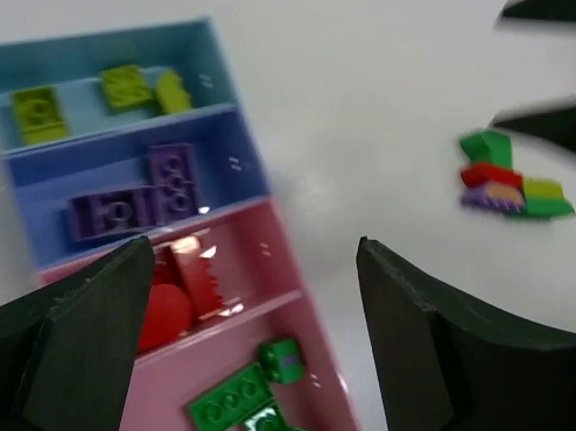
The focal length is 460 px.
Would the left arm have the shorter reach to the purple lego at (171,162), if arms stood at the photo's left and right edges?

yes

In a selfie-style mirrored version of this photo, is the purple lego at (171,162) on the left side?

no

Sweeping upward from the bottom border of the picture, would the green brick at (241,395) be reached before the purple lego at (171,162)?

yes

